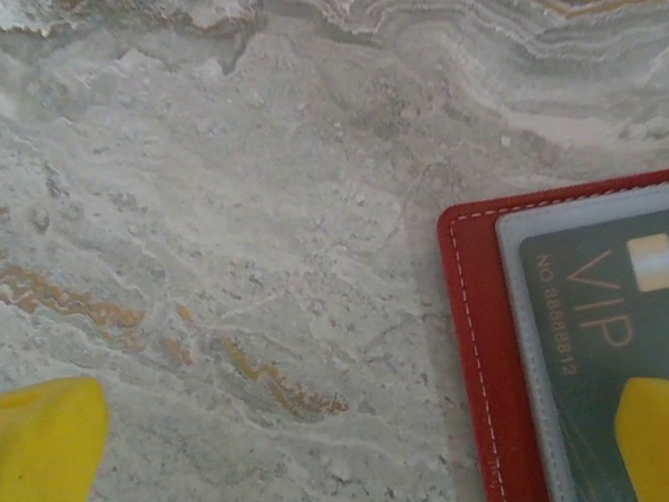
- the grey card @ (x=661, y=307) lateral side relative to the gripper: right
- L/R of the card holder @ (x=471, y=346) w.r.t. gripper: right
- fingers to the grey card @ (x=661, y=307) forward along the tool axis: 2 centimeters
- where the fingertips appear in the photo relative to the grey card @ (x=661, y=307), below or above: below
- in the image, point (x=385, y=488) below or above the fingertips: below
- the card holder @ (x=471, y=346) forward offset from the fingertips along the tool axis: 2 centimeters
